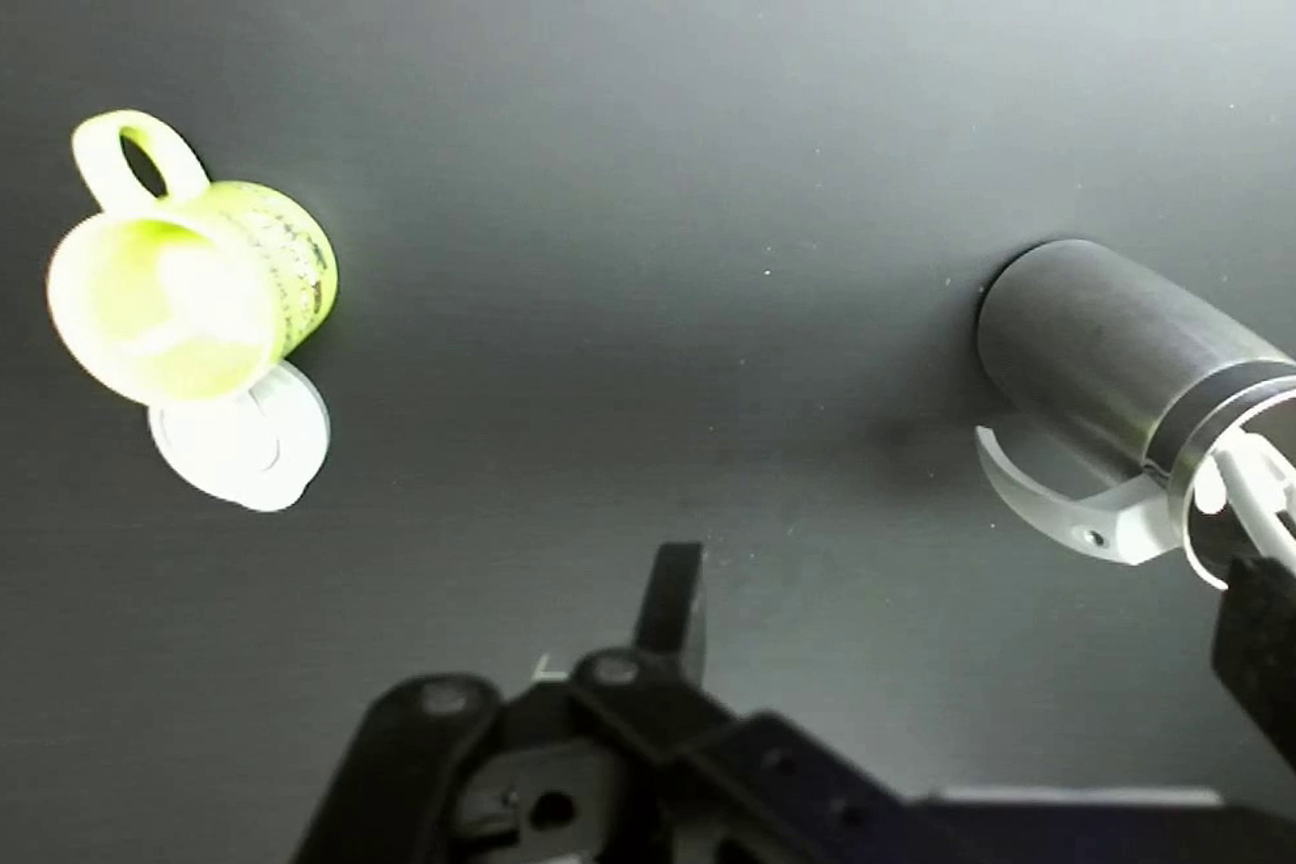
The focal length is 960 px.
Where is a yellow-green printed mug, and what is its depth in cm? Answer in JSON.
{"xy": [190, 276], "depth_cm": 44.8}
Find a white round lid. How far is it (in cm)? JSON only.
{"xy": [242, 447], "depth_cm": 50.8}
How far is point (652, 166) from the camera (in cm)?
49.0
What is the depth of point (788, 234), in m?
0.512
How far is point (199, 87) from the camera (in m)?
0.452
